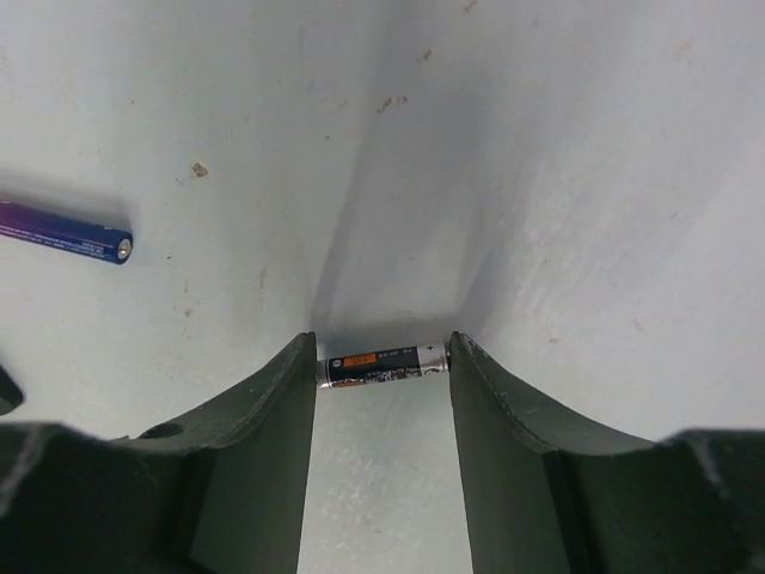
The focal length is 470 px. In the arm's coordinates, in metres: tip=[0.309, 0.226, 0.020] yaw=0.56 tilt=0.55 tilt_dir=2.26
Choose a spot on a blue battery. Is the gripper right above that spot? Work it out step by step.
Blue battery: at (28, 224)
Where the gripper would land: (383, 343)
Error right in the picture ≈ -0.104 m
Error up in the picture ≈ 0.040 m
Picture right, in the arm's axes = (cos(yaw), sin(yaw)) = (cos(0.56), sin(0.56)) = (0.847, 0.531)
Picture up, in the arm's axes = (-sin(yaw), cos(yaw)) = (-0.531, 0.847)
Move = error right × picture right + error up × picture up = -0.104 × (0.847, 0.531) + 0.040 × (-0.531, 0.847) = (-0.109, -0.021) m
New position = tip + move = (0.309, 0.226) + (-0.109, -0.021) = (0.200, 0.205) m
Distance to move = √((-0.109)² + (-0.021)²) = 0.111 m
Lined up (within 0.02 m)? 0.111 ≥ 0.02, so no
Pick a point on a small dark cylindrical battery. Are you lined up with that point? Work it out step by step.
Small dark cylindrical battery: at (410, 361)
Where the gripper would land: (383, 343)
Error right in the picture ≈ 0.009 m
Error up in the picture ≈ -0.003 m
Picture right, in the arm's axes = (cos(yaw), sin(yaw)) = (cos(0.56), sin(0.56)) = (0.847, 0.531)
Picture up, in the arm's axes = (-sin(yaw), cos(yaw)) = (-0.531, 0.847)
Move = error right × picture right + error up × picture up = 0.009 × (0.847, 0.531) + (-0.003) × (-0.531, 0.847) = (0.009, 0.002) m
New position = tip + move = (0.309, 0.226) + (0.009, 0.002) = (0.318, 0.228) m
Distance to move = √(0.009² + 0.002²) = 0.009 m
Lined up (within 0.02 m)? 0.009 < 0.02, so yes
